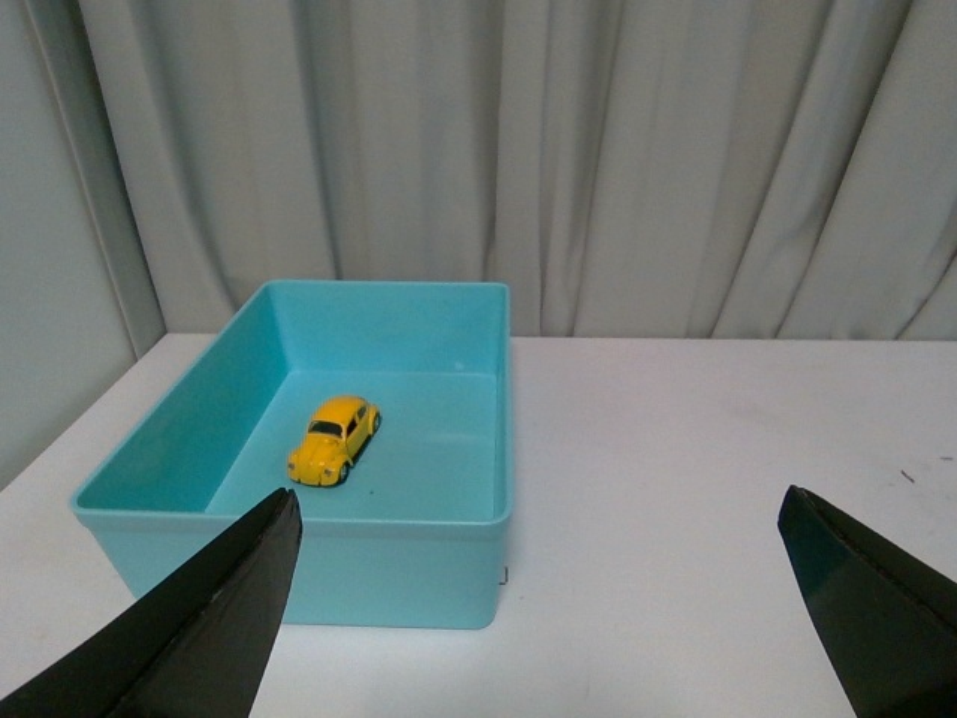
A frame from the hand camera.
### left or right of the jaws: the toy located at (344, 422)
left

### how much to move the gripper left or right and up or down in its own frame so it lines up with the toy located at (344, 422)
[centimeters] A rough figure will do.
left 11cm / down 20cm

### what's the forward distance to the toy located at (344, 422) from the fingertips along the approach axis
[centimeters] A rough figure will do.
about 31cm

